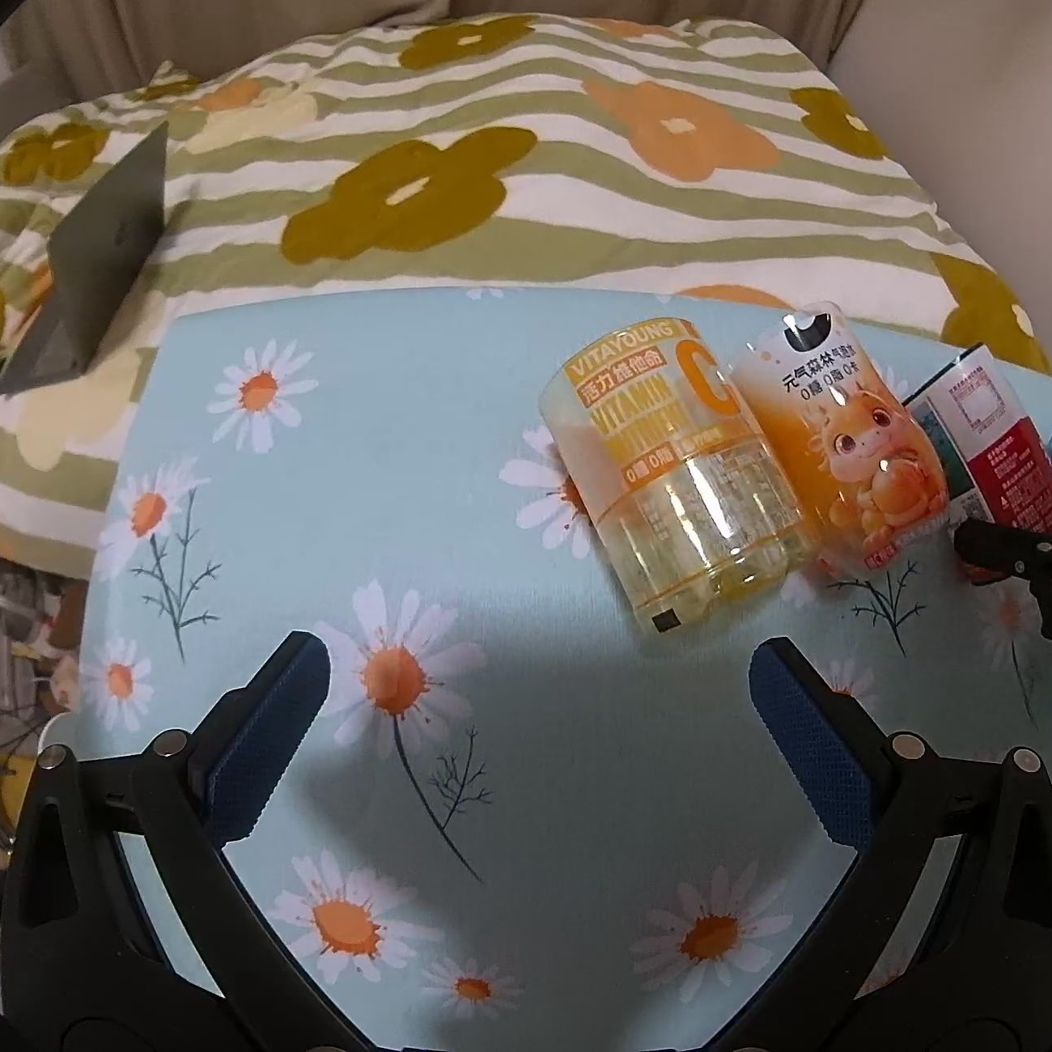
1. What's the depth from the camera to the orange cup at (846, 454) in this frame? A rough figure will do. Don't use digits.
Thirteen centimetres
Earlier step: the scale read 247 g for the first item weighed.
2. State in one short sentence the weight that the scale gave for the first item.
The scale read 247 g for the first item.
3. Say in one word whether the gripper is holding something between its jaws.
No
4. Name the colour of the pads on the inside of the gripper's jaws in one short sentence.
The pads are dark blue.
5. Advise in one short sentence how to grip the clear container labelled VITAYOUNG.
Grip it gently around its sides so the thin plastic isn't crushed.
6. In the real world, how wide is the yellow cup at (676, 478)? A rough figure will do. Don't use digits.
Five centimetres
